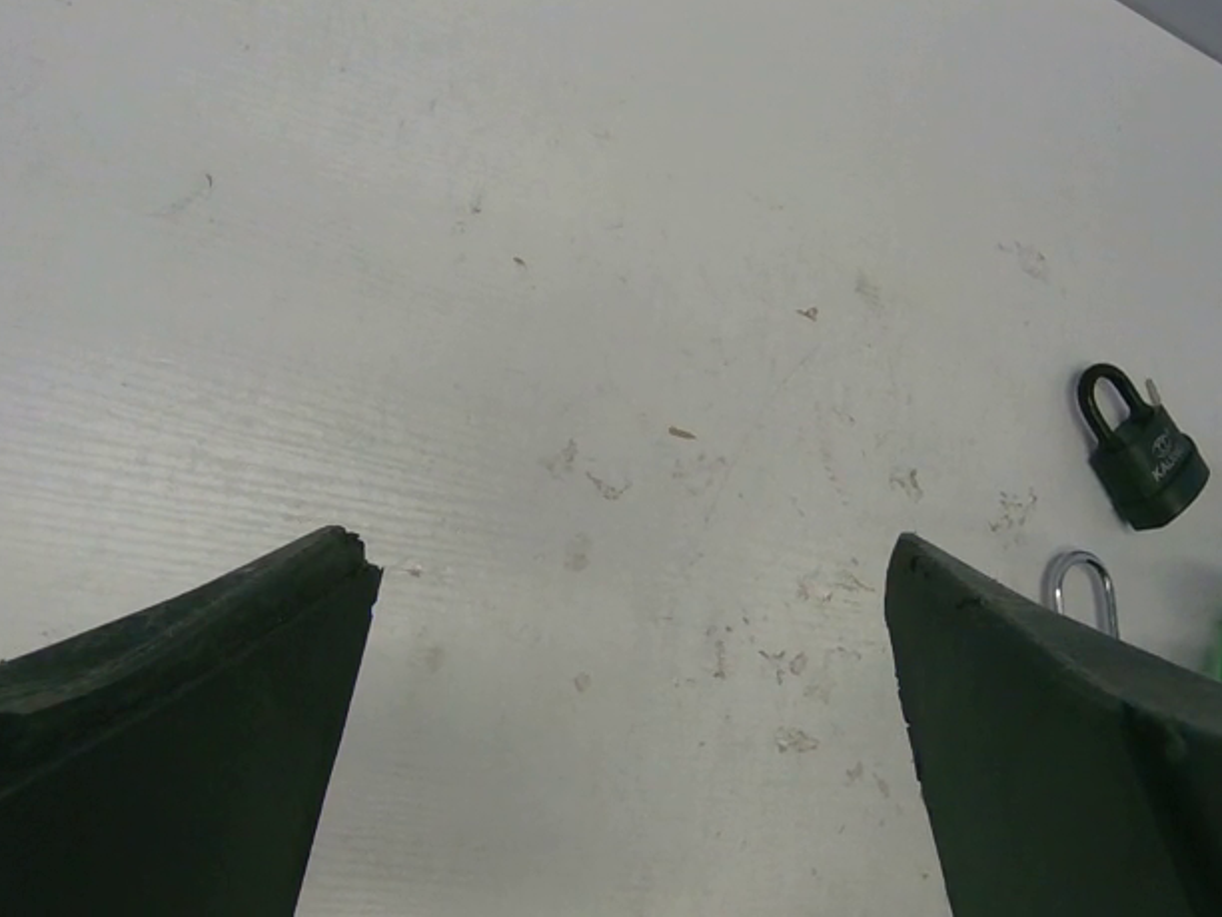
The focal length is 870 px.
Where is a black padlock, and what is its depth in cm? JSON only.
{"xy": [1145, 458], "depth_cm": 45.6}
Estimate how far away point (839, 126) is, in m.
0.434
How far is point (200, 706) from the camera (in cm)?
9.4
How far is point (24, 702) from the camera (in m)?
0.074
